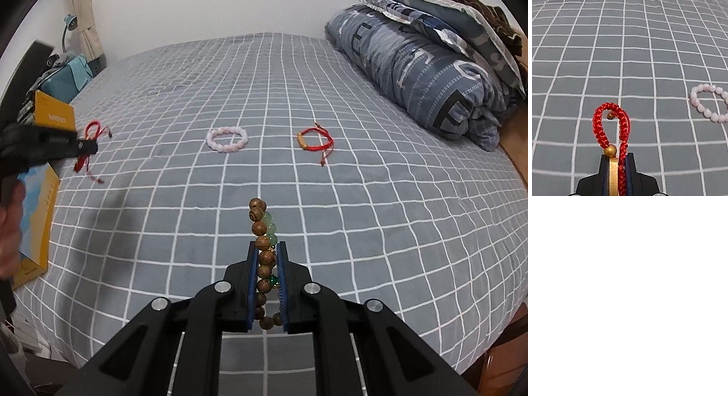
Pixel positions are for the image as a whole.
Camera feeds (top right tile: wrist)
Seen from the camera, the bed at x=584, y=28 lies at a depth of 15 in.
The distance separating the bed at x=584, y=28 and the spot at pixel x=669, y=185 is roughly 13 in.
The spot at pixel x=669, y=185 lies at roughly 8 in from the camera.
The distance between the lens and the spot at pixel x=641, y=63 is 13 in.
